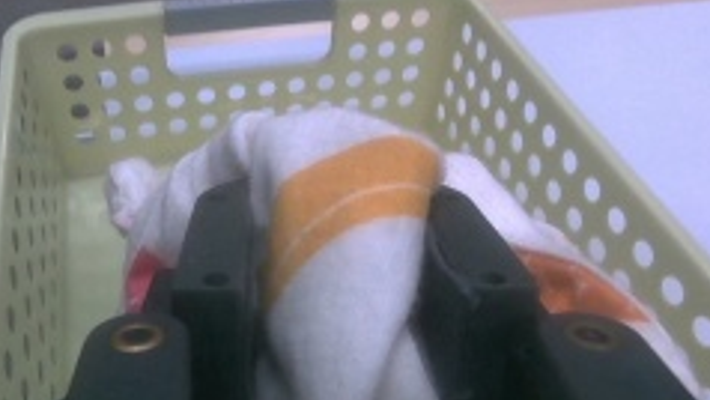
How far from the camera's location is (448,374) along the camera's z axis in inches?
3.20

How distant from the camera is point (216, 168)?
0.121m

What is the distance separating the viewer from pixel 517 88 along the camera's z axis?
0.284 metres

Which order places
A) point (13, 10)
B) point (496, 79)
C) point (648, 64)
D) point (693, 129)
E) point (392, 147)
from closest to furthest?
point (392, 147) → point (496, 79) → point (693, 129) → point (648, 64) → point (13, 10)

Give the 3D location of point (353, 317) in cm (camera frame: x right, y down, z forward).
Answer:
(0.0, 1.5, 8.3)

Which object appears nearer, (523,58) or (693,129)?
(523,58)

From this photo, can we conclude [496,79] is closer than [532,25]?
Yes

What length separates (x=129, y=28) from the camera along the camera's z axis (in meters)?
0.269

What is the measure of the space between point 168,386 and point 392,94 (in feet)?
0.948

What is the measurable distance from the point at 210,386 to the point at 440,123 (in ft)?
0.923

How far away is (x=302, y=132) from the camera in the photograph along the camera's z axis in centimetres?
10.6

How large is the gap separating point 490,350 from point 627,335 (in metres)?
0.014

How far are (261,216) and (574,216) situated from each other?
0.602 feet

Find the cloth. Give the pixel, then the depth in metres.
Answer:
(335, 285), 0.085 metres

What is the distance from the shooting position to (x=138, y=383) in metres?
0.061

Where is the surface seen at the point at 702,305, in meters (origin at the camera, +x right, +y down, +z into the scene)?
(0.101, 0.031, 0.205)

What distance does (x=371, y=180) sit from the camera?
0.314 ft

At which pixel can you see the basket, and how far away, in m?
(410,61), 0.329 m

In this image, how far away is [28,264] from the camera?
0.202 m
